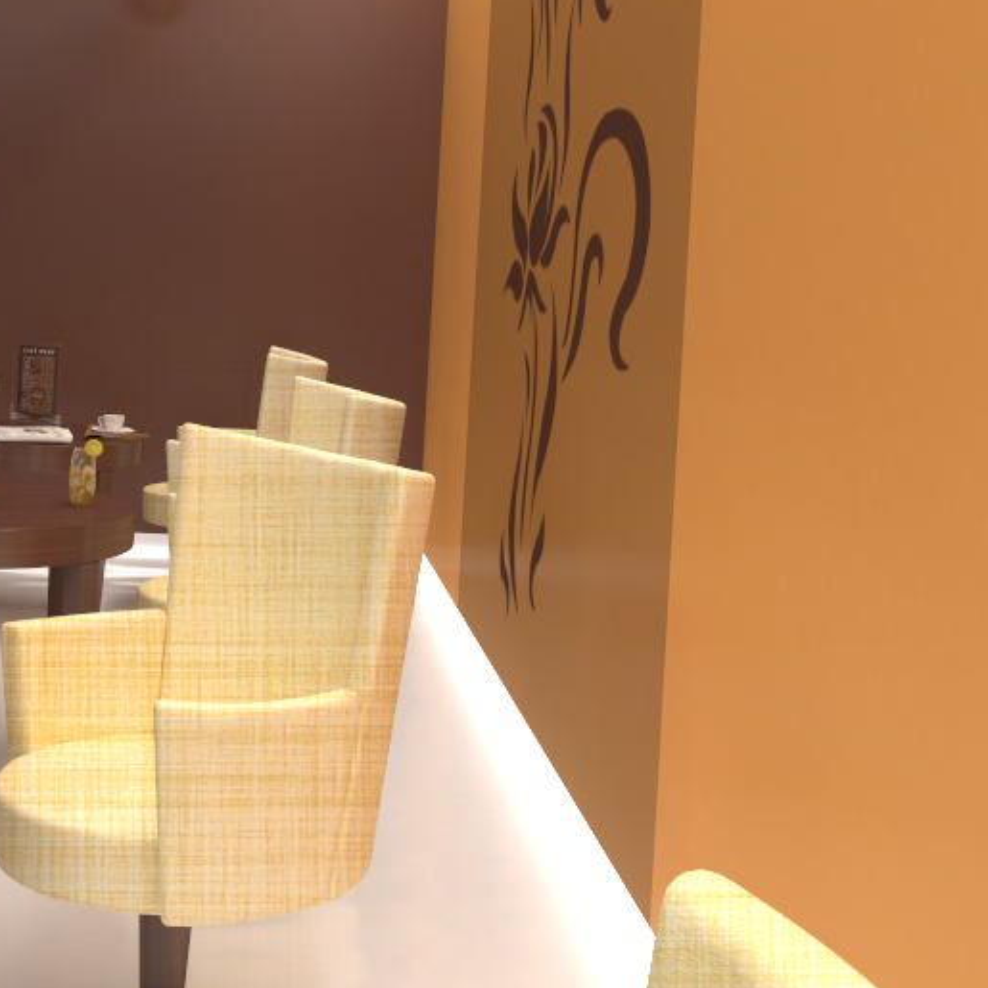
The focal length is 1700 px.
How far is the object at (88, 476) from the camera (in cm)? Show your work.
Opposite edges: (90, 437), (77, 505)
Real size: about 18.1 cm
Size in the image = sqrt((90 - 77)^2 + (505 - 437)^2) = 69 px
Depth = focal length * real size / size in the image = 1700 * 18.1 / 69 = 445.9 cm
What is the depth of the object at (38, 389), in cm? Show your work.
Opposite edges: (36, 344), (36, 424)
Real size: about 29.6 cm
Size in the image = 424 - 344 = 80 px
Depth = focal length * real size / size in the image = 1700 * 29.6 / 80 = 629.0 cm
